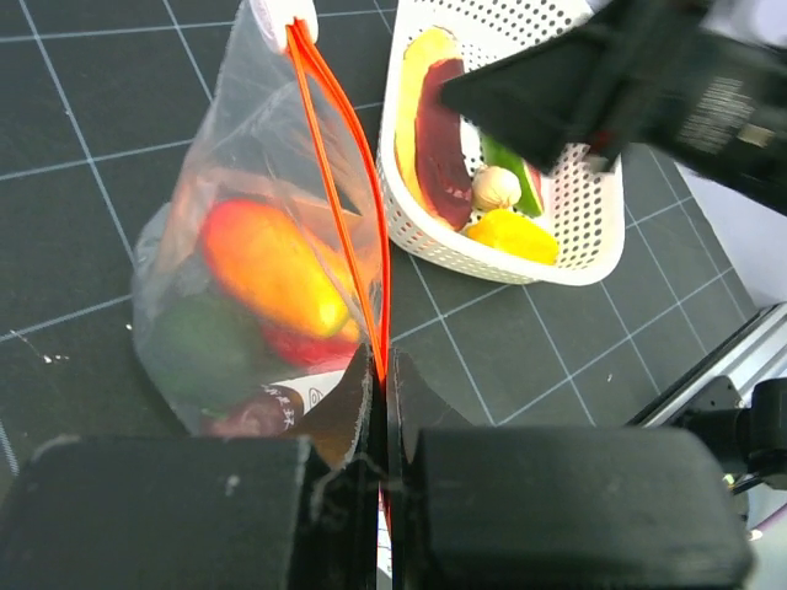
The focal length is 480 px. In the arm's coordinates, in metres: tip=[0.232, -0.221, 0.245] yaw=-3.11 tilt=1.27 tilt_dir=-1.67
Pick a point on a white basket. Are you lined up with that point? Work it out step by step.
White basket: pixel (583, 202)
Spot straight below the gripper: (263, 428)
Offset right in the image ≈ 0.288 m
Offset up in the image ≈ 0.225 m
Image right, in the arm's axes = (cos(yaw), sin(yaw)) = (cos(-3.11), sin(-3.11)) = (-1.000, -0.032)
Image up, in the arm's axes = (-sin(yaw), cos(yaw)) = (0.032, -1.000)
Move = offset right × image right + offset up × image up = 0.288 × (-1.000, -0.032) + 0.225 × (0.032, -1.000) = (-0.281, -0.234) m
Target = tip + move = (0.232, -0.221) + (-0.281, -0.234) = (-0.049, -0.455) m
Distance to move = √((-0.281)² + (-0.234)²) = 0.366 m
Lined up (within 0.02 m)? 0.366 ≥ 0.02, so no
